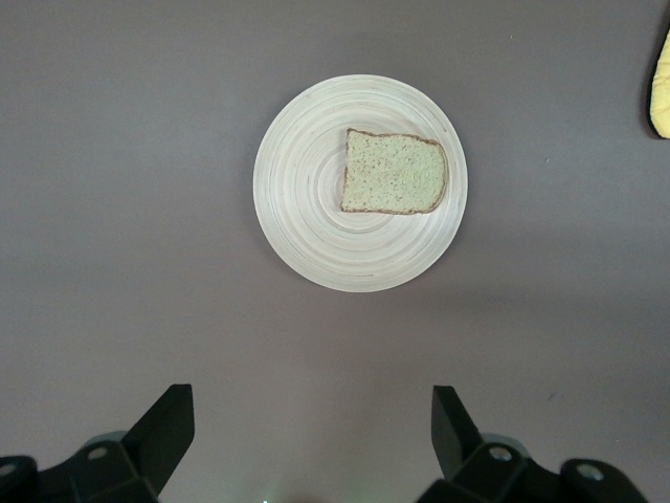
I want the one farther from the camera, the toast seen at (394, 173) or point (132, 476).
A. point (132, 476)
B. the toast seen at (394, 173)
B
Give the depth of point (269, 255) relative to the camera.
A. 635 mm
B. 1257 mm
A
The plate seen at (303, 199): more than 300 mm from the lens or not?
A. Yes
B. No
A
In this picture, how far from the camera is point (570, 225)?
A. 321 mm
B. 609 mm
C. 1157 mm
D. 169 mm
B
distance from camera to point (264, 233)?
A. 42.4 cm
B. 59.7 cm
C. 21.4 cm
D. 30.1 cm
B
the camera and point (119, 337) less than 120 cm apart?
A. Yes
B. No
A
